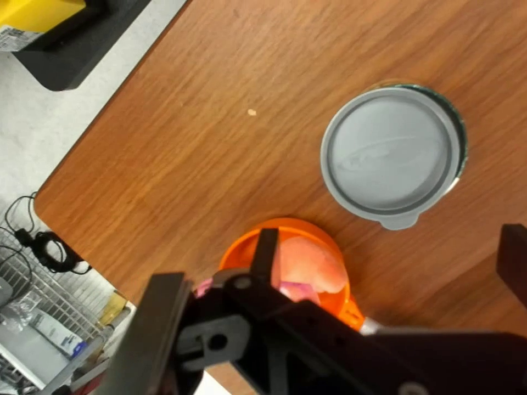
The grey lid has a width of 7 cm.
